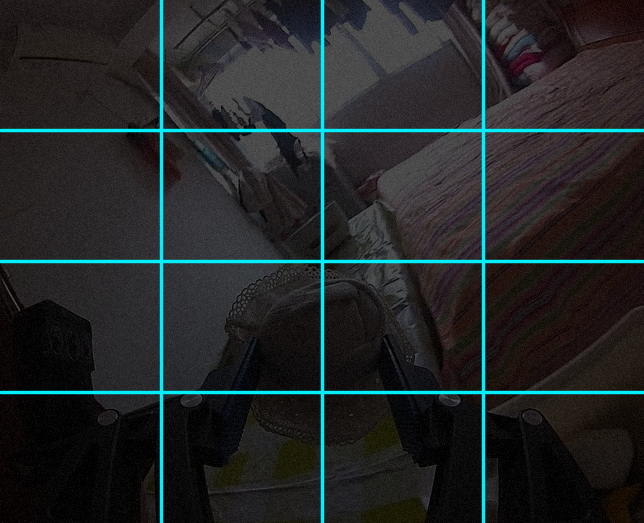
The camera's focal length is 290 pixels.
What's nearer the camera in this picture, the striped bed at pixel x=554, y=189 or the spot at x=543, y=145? The nearer one is the striped bed at pixel x=554, y=189.
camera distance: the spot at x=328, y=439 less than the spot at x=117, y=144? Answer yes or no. Yes
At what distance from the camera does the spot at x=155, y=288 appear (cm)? Its depth is about 93.6 cm.
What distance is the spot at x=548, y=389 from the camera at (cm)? It's roughly 14.7 cm from the lens.
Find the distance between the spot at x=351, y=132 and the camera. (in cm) 259.6 cm.
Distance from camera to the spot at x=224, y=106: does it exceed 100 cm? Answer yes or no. Yes
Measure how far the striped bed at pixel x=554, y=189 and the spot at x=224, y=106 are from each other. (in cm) Straight line: 207.4 cm.
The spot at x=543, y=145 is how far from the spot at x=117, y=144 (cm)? I'd say 162.4 cm.
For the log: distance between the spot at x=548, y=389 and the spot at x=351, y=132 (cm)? 278.4 cm or so.
